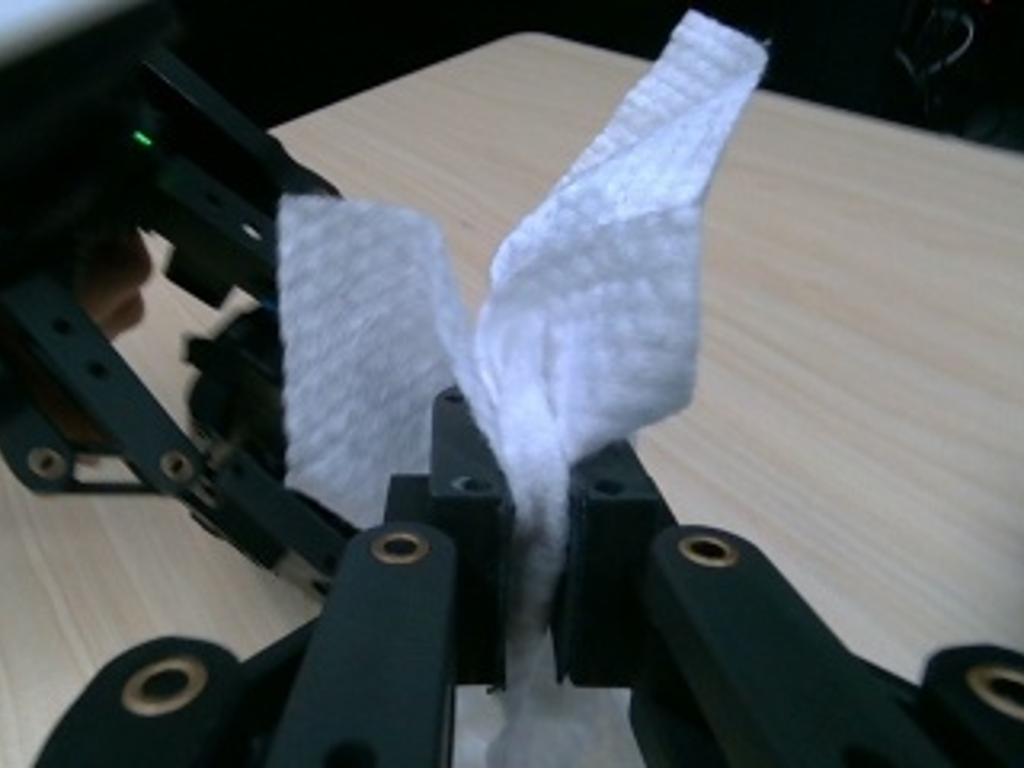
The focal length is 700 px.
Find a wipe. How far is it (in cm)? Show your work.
Pixel: (571, 363)
Edges: (284, 330), (687, 404)
Span in the image = √((687 - 284)² + (404 - 330)²) = 410 px
Real span ≈ 5.6 cm
Distance from the camera = focal length × real span / span in the image = 700 × 5.6 / 410 = 9.6 cm
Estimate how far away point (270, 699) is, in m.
0.06
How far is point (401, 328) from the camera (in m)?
0.10
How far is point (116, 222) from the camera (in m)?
0.15
